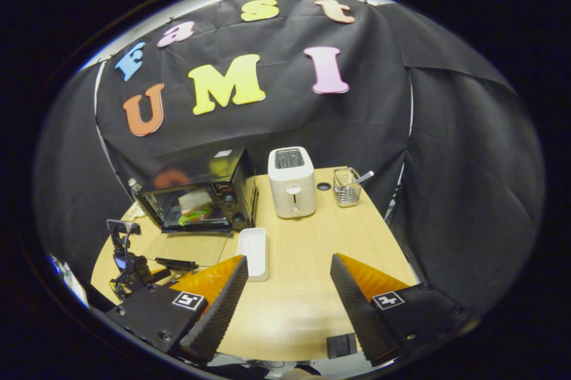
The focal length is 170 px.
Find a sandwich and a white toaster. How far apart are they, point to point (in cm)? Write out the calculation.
Sandwich: pixel (197, 202), depth ~ 51.2 cm
White toaster: pixel (289, 164), depth ~ 48.9 cm
Difference in the image plane ~ 32.9 cm
Depth difference = 51.2 - 48.9 = 2.3 cm
Distance = sqrt(difference in the image plane**2 + depth difference**2) = sqrt(32.9**2 + 2.3**2) = 33.0 cm
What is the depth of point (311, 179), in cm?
45.3
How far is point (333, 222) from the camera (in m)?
0.477
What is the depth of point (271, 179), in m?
0.443
